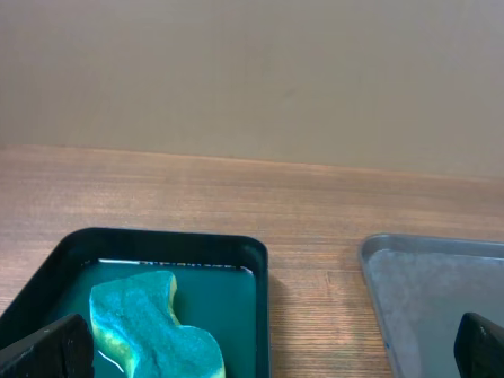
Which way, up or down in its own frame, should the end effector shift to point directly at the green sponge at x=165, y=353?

Down

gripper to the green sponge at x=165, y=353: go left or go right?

Left

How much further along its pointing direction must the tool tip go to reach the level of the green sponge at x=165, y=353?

0.102 m

